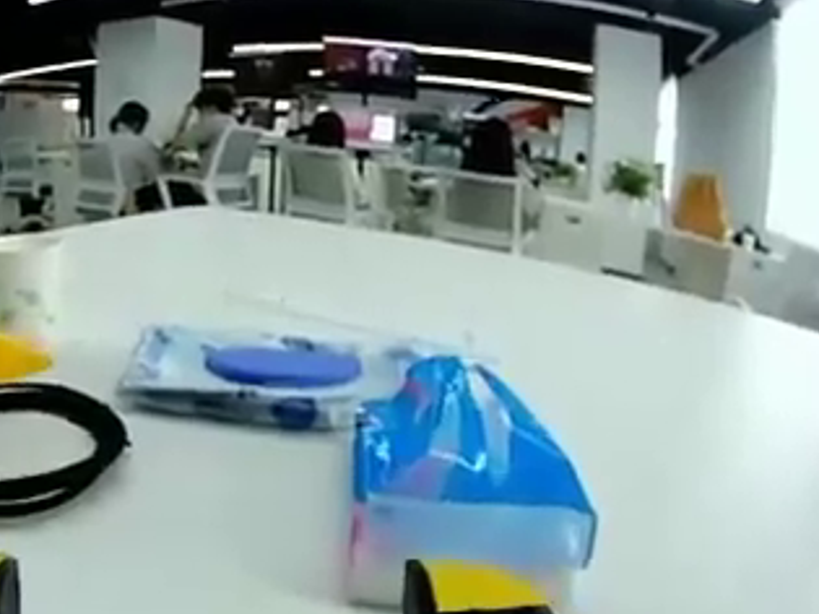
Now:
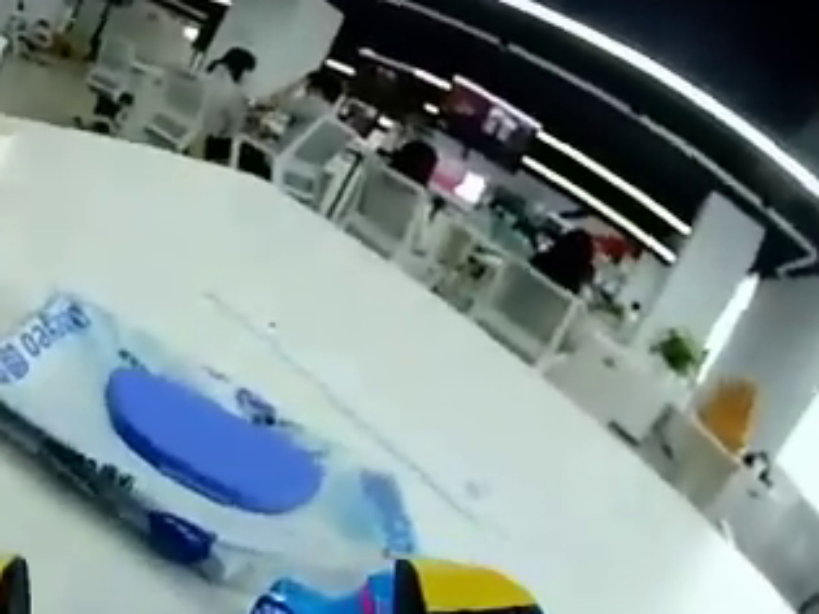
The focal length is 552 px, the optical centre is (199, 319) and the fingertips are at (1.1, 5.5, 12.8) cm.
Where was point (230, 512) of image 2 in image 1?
[318, 389]
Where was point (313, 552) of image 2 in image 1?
[374, 389]
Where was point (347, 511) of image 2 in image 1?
[384, 370]
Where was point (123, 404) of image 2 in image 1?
[222, 365]
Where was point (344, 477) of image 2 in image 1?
[372, 357]
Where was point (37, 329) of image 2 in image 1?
[148, 349]
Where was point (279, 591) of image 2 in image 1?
[364, 405]
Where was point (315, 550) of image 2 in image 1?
[375, 387]
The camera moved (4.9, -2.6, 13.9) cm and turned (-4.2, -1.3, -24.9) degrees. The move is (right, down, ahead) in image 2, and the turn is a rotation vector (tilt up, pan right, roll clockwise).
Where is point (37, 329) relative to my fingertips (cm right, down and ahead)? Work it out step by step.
Match in image 1: (148, 349)
Lens distortion: small
Corrected for the turn = (148, 349) rotated by (4.2, 1.3, 24.9) degrees = (161, 288)
Disparity in x = 161 - 37 = 124 px
Pixels from centre = 161 - 199 = -38 px
Depth = (focal length × move right - pixels from centre × move ahead) / disparity = (552 × 4.9 - (-38) × 13.9) / 124 = (2704.8 - (-528.2)) / 124 = 3233 / 124 = 26.1 cm
Right of the camera ≈ -7.9 cm
Down from the camera ≈ 0.5 cm
From the fingertips = (right, down, depth) - fingertips = (-7.9, 0.5, 26.1) - (1.1, 5.5, 12.8) = (-9.0, -5.0, 13.3) cm
If I closed now, would that point be between the fingertips? no
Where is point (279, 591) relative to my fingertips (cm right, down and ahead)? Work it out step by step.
Match in image 1: (364, 405)
Lens distortion: too large to triangulate
Depth ≈ 16.2 cm
Right of the camera ≈ 2.6 cm
Down from the camera ≈ 8.8 cm
From the fingertips = (right, down, depth) - fingertips = (2.6, 8.8, 16.2) - (1.1, 5.5, 12.8) = (1.5, 3.3, 3.4) cm
If I closed now, would that point be between the fingertips? no
